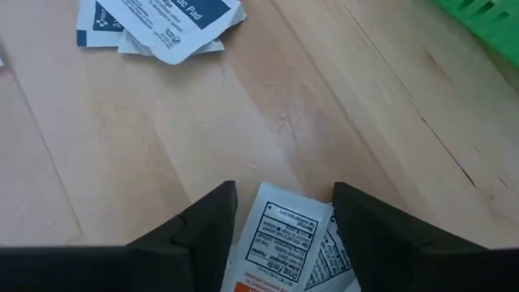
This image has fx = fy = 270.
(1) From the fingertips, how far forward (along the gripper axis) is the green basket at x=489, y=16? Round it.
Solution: 3 cm
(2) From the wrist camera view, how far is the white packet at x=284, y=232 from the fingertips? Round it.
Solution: 2 cm
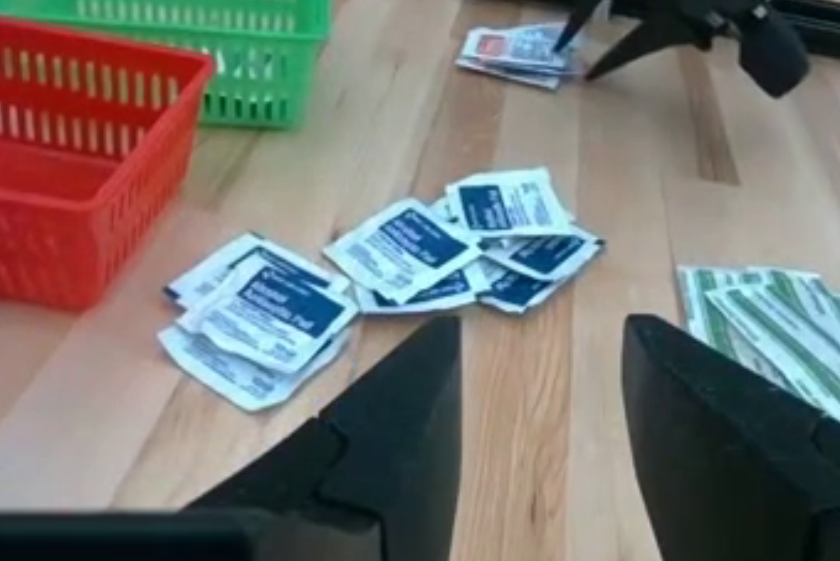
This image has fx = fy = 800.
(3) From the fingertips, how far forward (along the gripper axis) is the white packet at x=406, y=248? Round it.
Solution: 21 cm
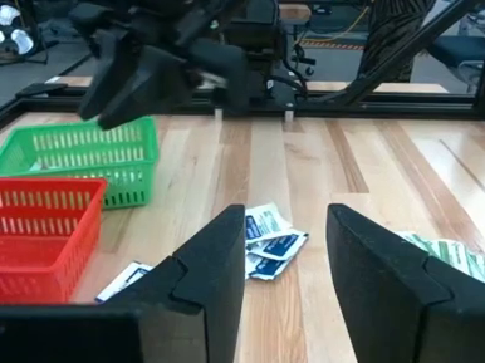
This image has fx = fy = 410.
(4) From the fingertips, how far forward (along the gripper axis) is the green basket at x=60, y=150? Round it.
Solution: 34 cm
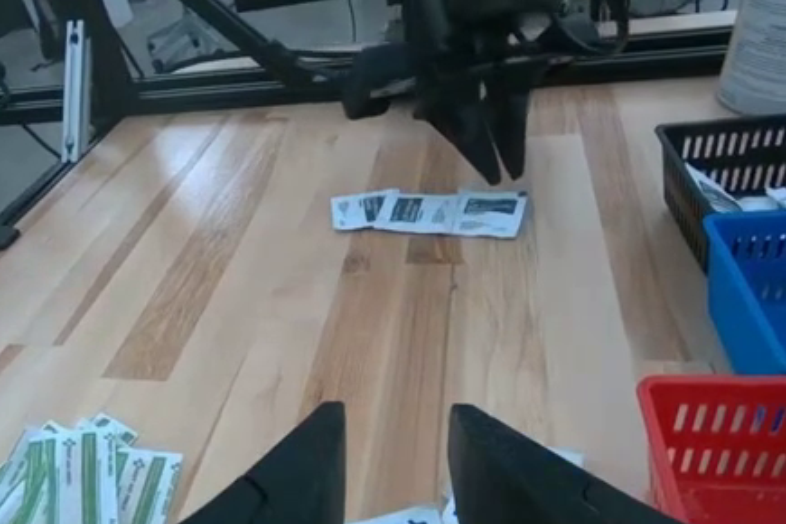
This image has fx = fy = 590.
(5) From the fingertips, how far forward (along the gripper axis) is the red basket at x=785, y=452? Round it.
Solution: 10 cm
